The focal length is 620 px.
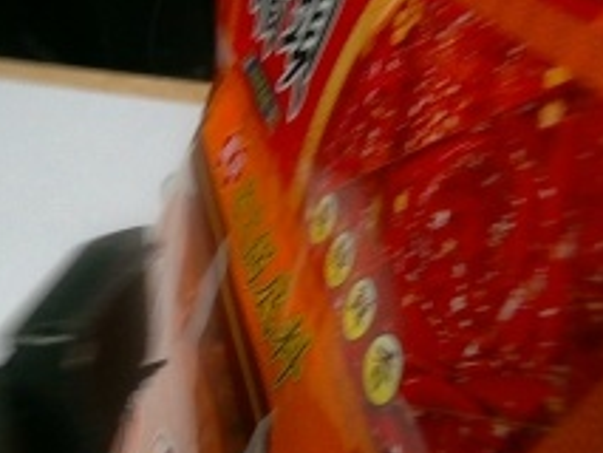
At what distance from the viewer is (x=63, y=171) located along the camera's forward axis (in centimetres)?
45.5

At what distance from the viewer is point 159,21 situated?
1699 mm

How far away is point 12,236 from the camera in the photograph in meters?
0.400

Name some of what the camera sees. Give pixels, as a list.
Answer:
- packet [544, 276]

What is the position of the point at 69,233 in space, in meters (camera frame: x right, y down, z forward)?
(-0.153, 0.005, 0.396)

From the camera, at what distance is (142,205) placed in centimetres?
41.3

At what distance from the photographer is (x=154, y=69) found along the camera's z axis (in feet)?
5.850

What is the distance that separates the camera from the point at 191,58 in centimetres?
180.1

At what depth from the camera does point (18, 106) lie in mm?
543

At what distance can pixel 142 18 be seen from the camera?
66.74 inches
